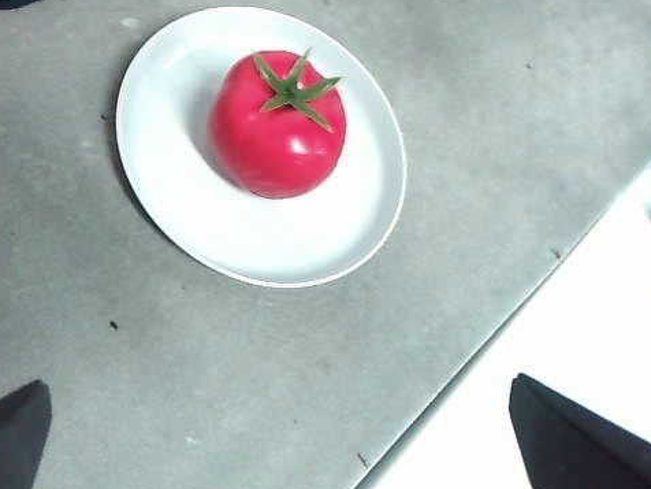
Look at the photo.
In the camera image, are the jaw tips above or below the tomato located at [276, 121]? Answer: below
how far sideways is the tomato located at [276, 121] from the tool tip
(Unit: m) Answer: left 0.004
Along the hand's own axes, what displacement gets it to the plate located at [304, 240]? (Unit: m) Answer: right 0.013, then down 0.062, then forward 0.258
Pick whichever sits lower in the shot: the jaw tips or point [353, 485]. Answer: point [353, 485]
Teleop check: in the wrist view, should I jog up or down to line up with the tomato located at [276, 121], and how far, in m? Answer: up 0.016
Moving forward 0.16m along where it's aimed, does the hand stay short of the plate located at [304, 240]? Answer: yes
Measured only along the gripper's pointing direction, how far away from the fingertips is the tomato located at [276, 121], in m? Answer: 0.229
